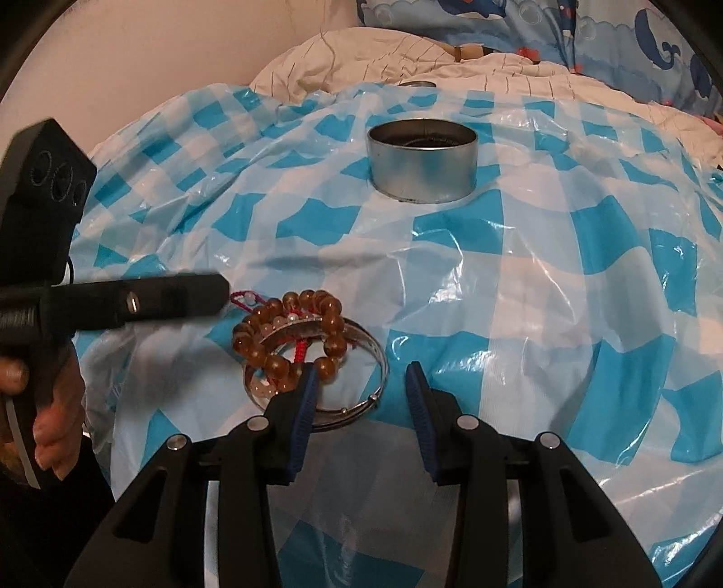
<question>Distance of the spot at column 399, row 281 from camera < 63 millimetres?</question>
<answer>No</answer>
<question>Please report the distance between the lens and the spot at column 440, row 304. (in mm) Leave out the unit.</question>
<answer>148</answer>
<question>Depth estimate for the spot at column 230, row 255, please. (in mm) Leave out the unit.</question>
<answer>239</answer>
<question>Guess how far the spot at column 151, row 420 is from the lens. (in mm) Leave out the unit.</question>
<answer>116</answer>
<question>distance from camera to the spot at column 477, row 201? (in mm) Leave out the unit.</question>
<answer>163</answer>
<question>Depth reading at the spot at column 357, row 399? (in mm) Leave out the unit.</question>
<answer>126</answer>
<question>What's the length of the vector from the spot at column 357, row 399 to the spot at column 230, row 255? (in mm) Leave out the unit.</question>
<answer>190</answer>
